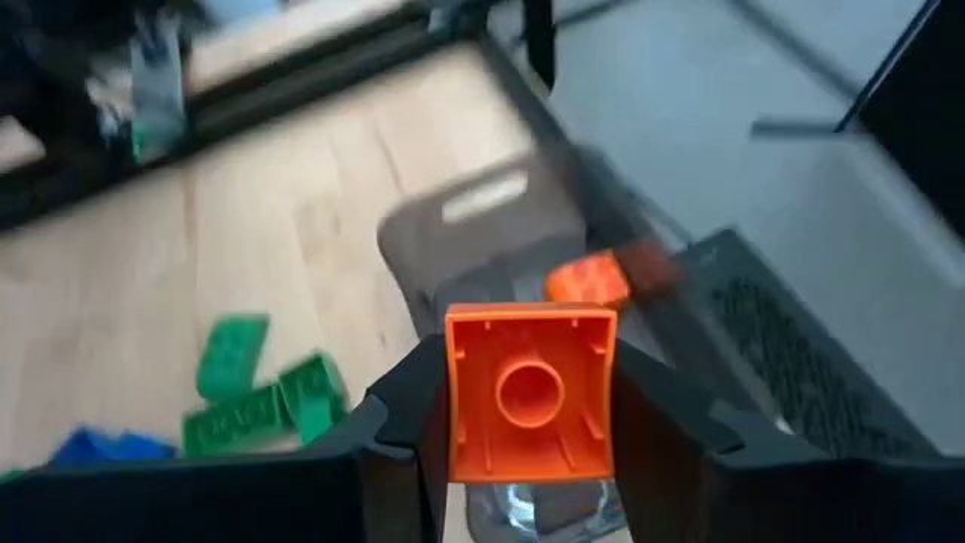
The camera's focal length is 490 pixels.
Q1. A shout from the camera bounces off each object. Which of the orange block at pixel [528, 349] or the green block at pixel [235, 338] sends its echo back quicker?
1) the green block
2) the orange block
A1. 2

Q2. When painting this scene from back to front, would the green block at pixel [235, 338] be painted before the orange block at pixel [528, 349]?
1) no
2) yes
A2. 2

Q3. Keeping the orange block at pixel [528, 349] visible while masking the green block at pixel [235, 338], from which side of the image should a card slide in: left or right?
1) left
2) right
A3. 1

Q4. Would lifting the green block at pixel [235, 338] straight up in the picture leave it on the left side of the image?
1) no
2) yes
A4. 2

